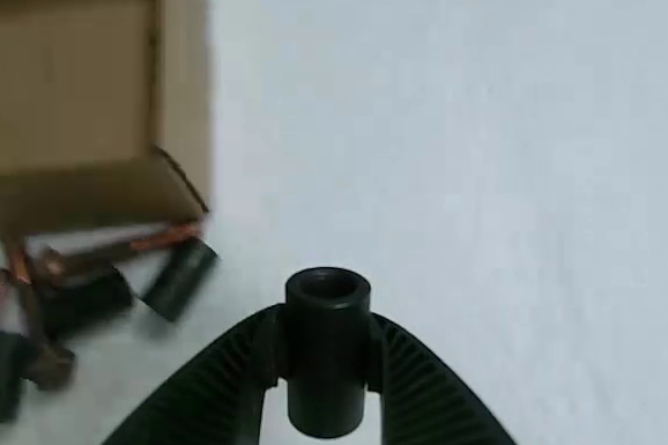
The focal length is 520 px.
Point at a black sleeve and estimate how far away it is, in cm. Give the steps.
Position in the image: (326, 377)
Edge pixels: (332, 267), (332, 438)
Size in pixels = 438 - 267 = 171 px
Real size ≈ 4.5 cm
Depth = focal length · real size / size in pixels = 520 · 4.5 / 171 = 13.7 cm
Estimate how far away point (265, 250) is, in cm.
24.1
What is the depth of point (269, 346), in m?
0.121
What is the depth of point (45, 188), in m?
0.215
